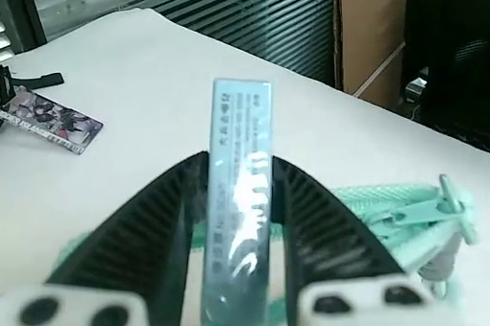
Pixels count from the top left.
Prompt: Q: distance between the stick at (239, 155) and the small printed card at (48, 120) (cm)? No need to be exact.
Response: 39 centimetres.

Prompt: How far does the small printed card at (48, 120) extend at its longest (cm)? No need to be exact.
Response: 9 centimetres.

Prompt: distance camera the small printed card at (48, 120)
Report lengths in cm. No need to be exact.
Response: 45 centimetres.

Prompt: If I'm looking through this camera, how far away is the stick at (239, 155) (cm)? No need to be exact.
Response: 13 centimetres.

